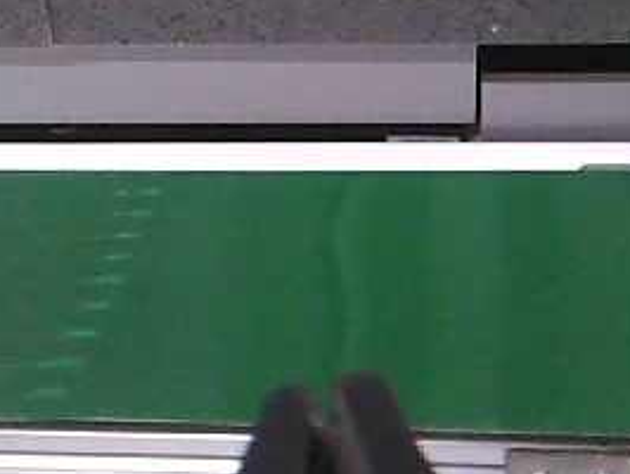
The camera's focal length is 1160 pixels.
Query: Which sits in front relative to the camera, the spot at (413, 280) or the spot at (48, 34)?
Result: spot at (413, 280)
Query: In this picture, how far from the camera is the spot at (150, 396)? Use millimetres. Leave out the unit.
Result: 322
Query: the depth at the spot at (439, 62)? Use millimetres. Leave out the unit.
Result: 600
Query: what is distance of the spot at (380, 245) to the camera
Use millimetres. Leave out the unit.
Result: 388
Query: Distance between the spot at (48, 34) and the spot at (380, 245) please
Use millimetres. Leave out the unit.
Result: 291
Query: Which sits further from the lens, the spot at (458, 74) or the spot at (261, 297)?
Result: spot at (458, 74)
Query: Estimate the distance that separates the spot at (150, 396) and the spot at (261, 297). Use millimetres. Leave out the unit.
Result: 57
